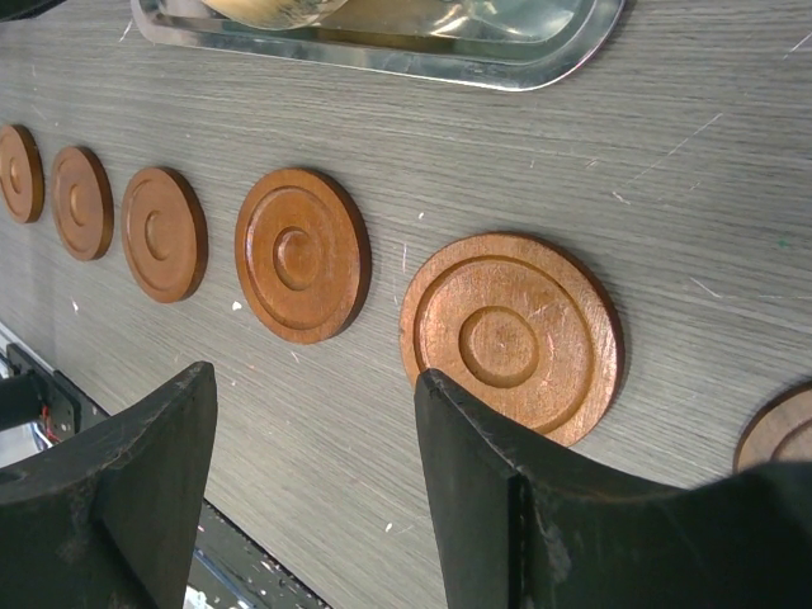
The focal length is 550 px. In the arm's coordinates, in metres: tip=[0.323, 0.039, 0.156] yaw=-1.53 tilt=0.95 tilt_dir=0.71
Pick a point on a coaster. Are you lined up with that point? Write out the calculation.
Coaster: pixel (509, 333)
Going straight down, the gripper lands at: (515, 308)
Gap right in the picture ≈ -0.003 m
Gap up in the picture ≈ -0.013 m
Picture right, in the arm's axes = (cos(yaw), sin(yaw)) = (cos(-1.53), sin(-1.53)) = (0.041, -0.999)
Picture up, in the arm's axes = (-sin(yaw), cos(yaw)) = (0.999, 0.041)
Move = gap right × picture right + gap up × picture up = -0.003 × (0.041, -0.999) + (-0.013) × (0.999, 0.041) = (-0.013, 0.002) m
Goal = tip + move = (0.323, 0.039) + (-0.013, 0.002) = (0.310, 0.041) m
Distance to move = √((-0.013)² + 0.002²) = 0.013 m
Lined up (within 0.02 m)? 0.013 < 0.02, so yes
